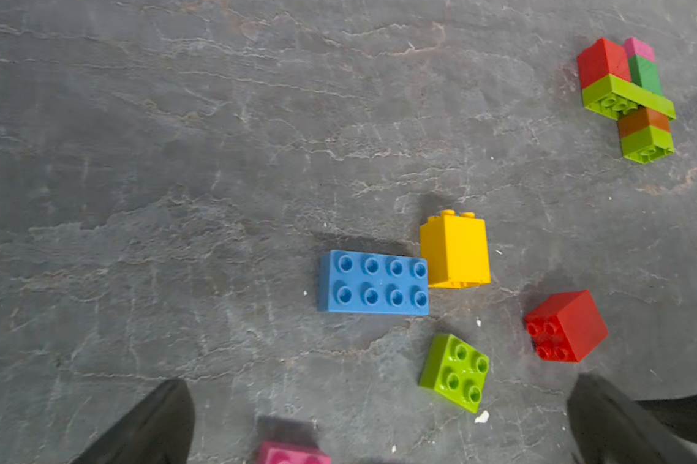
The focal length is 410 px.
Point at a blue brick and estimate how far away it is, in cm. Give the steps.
Location: (368, 283)
Edges: (319, 280), (427, 285)
Apparent size = √((427 − 319)² + (285 − 280)²) = 108 px
Real size ≈ 6.6 cm
Depth = focal length × real size / apparent size = 410 × 6.6 / 108 = 25.1 cm
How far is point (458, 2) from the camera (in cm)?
37.3
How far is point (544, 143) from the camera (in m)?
0.368
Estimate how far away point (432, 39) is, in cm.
34.5
